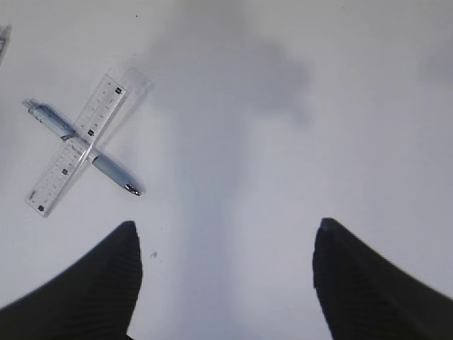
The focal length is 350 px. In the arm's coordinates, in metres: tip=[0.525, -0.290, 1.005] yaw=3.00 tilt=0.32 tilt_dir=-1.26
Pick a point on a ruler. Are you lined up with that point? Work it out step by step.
Ruler: pixel (109, 95)
Where the gripper would land: (252, 153)
Gap right in the image ≈ -0.132 m
Gap up in the image ≈ 0.053 m
Image right, in the arm's axes = (cos(yaw), sin(yaw)) = (cos(3.00), sin(3.00)) = (-0.990, 0.141)
Image up, in the arm's axes = (-sin(yaw), cos(yaw)) = (-0.141, -0.990)
Move = gap right * image right + gap up * image up = -0.132 * (-0.990, 0.141) + 0.053 * (-0.141, -0.990) = (0.123, -0.071) m
Target = tip + move = (0.525, -0.290) + (0.123, -0.071) = (0.648, -0.361) m
Length of the move = sqrt(0.123^2 + (-0.071)^2) = 0.142 m
Lined up (within 0.02 m)? 0.142 >= 0.02, so no
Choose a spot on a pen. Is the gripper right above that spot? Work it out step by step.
Pen: pixel (43, 112)
Where the gripper would land: (252, 153)
Gap right in the image ≈ -0.205 m
Gap up in the image ≈ 0.037 m
Image right, in the arm's axes = (cos(yaw), sin(yaw)) = (cos(3.00), sin(3.00)) = (-0.990, 0.141)
Image up, in the arm's axes = (-sin(yaw), cos(yaw)) = (-0.141, -0.990)
Move = gap right * image right + gap up * image up = -0.205 * (-0.990, 0.141) + 0.037 * (-0.141, -0.990) = (0.198, -0.066) m
Target = tip + move = (0.525, -0.290) + (0.198, -0.066) = (0.723, -0.356) m
Length of the move = sqrt(0.198^2 + (-0.066)^2) = 0.209 m
Lined up (within 0.02 m)? 0.209 >= 0.02, so no
